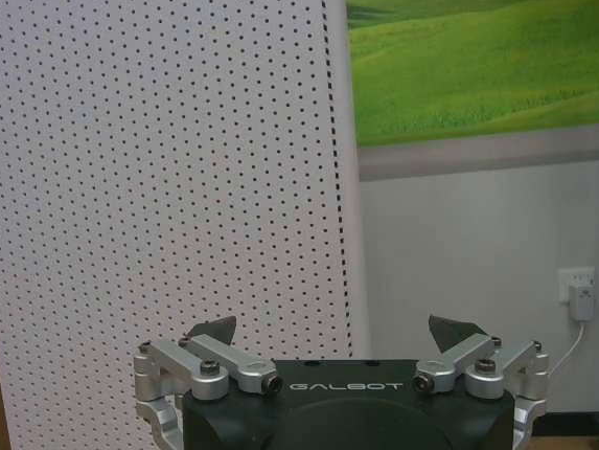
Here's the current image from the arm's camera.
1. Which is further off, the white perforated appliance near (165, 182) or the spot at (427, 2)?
The farther one is the spot at (427, 2).
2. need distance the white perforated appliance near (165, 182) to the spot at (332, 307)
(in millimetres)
It's about 270 mm.
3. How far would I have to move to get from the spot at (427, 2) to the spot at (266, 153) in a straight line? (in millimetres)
Roughly 695 mm in a straight line.
